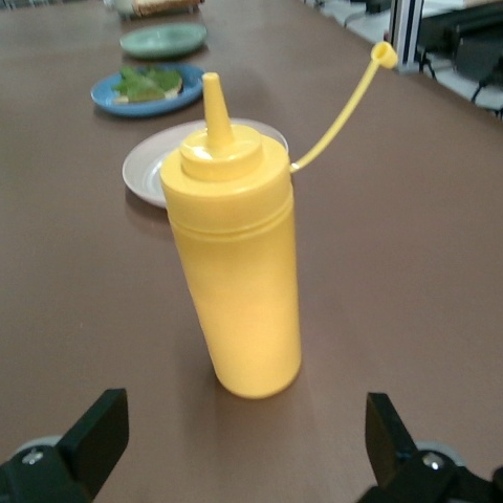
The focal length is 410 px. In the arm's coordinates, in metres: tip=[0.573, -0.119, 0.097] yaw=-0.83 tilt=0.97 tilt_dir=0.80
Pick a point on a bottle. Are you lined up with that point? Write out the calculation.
Bottle: pixel (232, 263)
Going straight down, the gripper lands at: (272, 488)
Error right in the picture ≈ -0.007 m
Error up in the picture ≈ 0.052 m
Picture right, in the arm's axes = (cos(yaw), sin(yaw)) = (cos(-0.83), sin(-0.83)) = (0.675, -0.738)
Picture up, in the arm's axes = (-sin(yaw), cos(yaw)) = (0.738, 0.675)
Move = error right × picture right + error up × picture up = -0.007 × (0.675, -0.738) + 0.052 × (0.738, 0.675) = (0.034, 0.040) m
Target = tip + move = (0.573, -0.119) + (0.034, 0.040) = (0.607, -0.079) m
Length of the move = √(0.034² + 0.040²) = 0.052 m
Lined up (within 0.02 m)? 0.052 ≥ 0.02, so no
